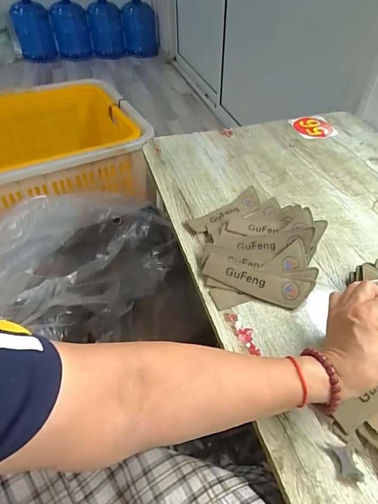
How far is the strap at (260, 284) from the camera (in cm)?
47.0
